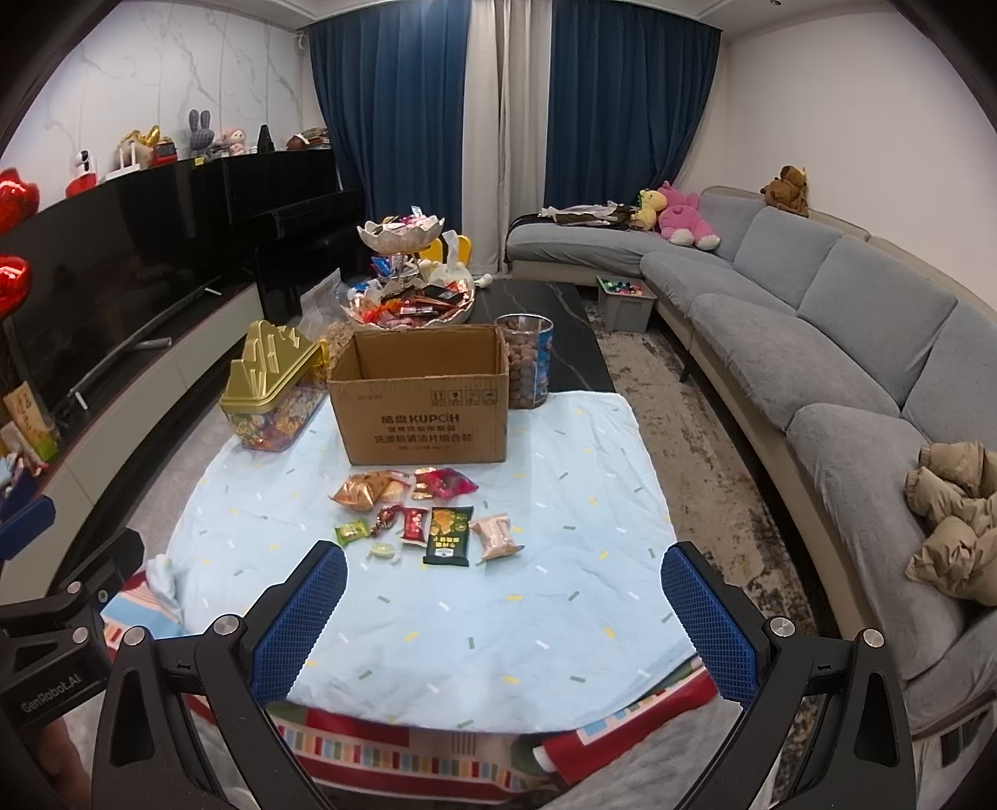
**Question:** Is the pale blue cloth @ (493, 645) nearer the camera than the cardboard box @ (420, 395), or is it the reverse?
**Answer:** The pale blue cloth

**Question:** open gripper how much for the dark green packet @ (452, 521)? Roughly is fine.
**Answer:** Roughly 2 inches

